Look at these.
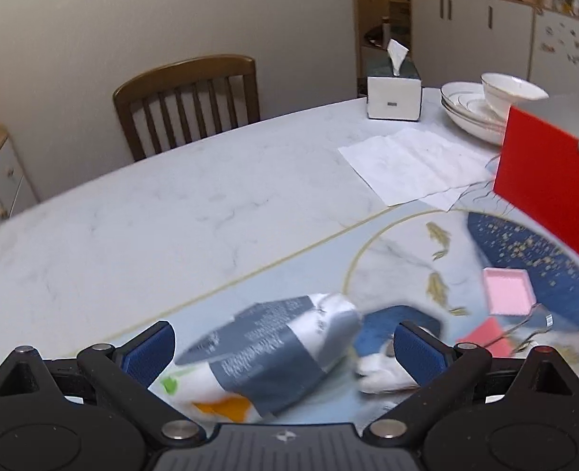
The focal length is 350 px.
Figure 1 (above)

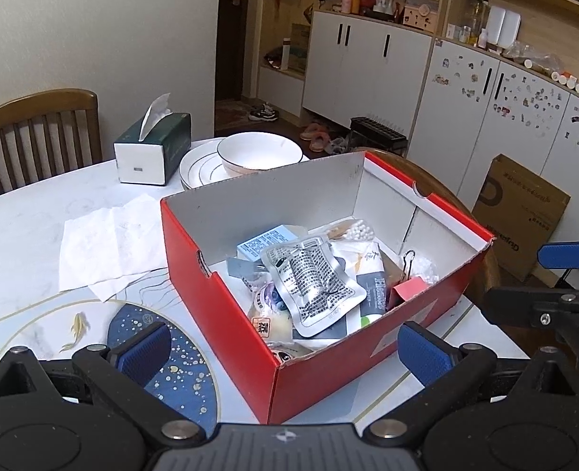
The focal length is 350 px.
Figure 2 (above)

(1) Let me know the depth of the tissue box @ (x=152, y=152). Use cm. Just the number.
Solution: 49.8
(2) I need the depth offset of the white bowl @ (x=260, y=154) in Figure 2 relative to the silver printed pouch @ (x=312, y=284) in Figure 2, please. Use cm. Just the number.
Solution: 19.8
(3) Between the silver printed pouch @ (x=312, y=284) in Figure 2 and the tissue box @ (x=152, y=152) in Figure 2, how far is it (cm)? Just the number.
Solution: 34.1
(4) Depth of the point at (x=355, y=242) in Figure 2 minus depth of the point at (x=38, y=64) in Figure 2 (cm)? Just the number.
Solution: -47.4
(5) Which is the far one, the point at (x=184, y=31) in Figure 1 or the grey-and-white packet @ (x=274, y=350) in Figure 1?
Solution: point at (x=184, y=31) in Figure 1
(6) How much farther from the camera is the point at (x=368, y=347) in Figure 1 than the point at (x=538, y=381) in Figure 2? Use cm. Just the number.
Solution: 17.0
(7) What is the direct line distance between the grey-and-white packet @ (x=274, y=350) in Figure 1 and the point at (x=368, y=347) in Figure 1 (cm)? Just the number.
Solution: 9.6
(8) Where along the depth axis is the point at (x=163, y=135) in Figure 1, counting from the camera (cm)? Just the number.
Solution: 108.5
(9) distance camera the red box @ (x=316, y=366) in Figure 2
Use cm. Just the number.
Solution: 22.6
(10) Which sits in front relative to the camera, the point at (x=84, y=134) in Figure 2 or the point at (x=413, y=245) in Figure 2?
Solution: point at (x=413, y=245) in Figure 2
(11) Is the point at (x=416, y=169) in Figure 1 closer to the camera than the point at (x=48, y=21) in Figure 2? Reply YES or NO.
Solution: YES
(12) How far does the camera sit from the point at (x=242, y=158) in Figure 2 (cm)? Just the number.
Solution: 49.1
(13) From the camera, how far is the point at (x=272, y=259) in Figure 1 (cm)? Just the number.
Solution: 31.4
